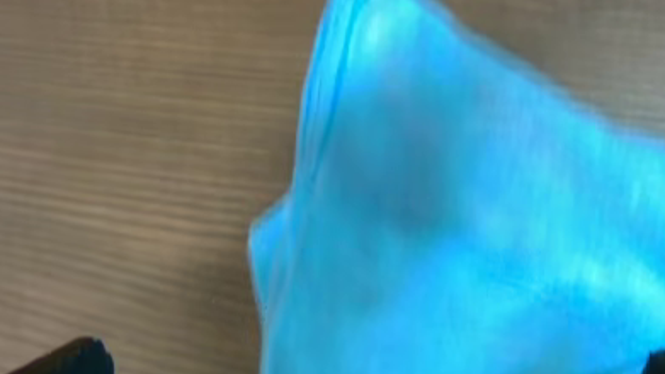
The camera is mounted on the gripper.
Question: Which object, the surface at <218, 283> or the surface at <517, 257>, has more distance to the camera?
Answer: The surface at <218, 283>

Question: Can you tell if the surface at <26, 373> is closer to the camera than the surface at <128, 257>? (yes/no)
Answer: Yes

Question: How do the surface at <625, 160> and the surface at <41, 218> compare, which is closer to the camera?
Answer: The surface at <625, 160>

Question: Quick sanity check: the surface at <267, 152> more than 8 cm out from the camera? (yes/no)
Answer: Yes

